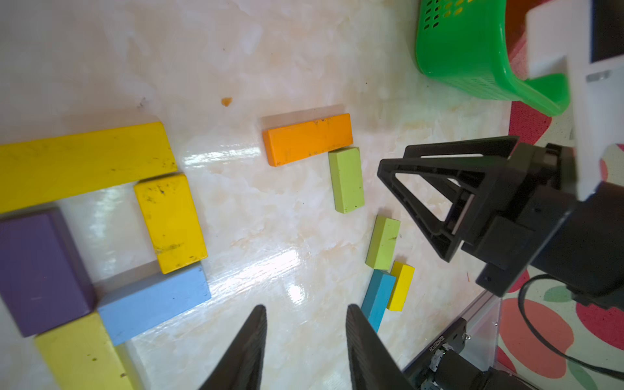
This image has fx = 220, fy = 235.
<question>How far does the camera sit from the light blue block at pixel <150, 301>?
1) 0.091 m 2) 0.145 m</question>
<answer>2)</answer>
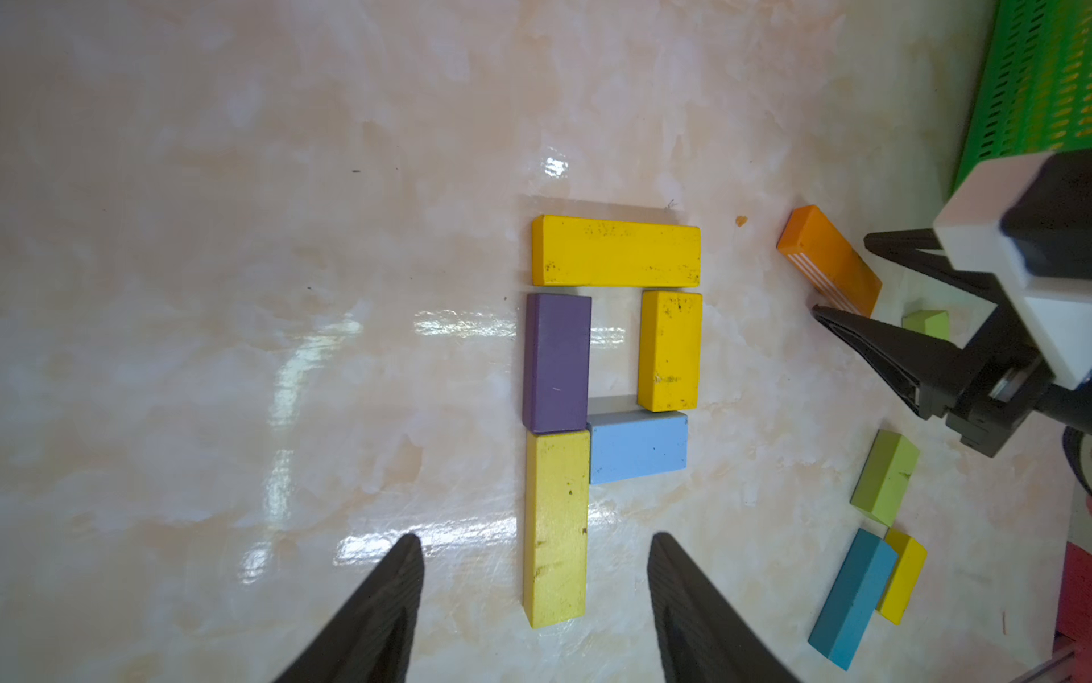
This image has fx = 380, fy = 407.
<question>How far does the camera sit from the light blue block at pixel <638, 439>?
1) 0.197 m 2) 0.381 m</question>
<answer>1)</answer>
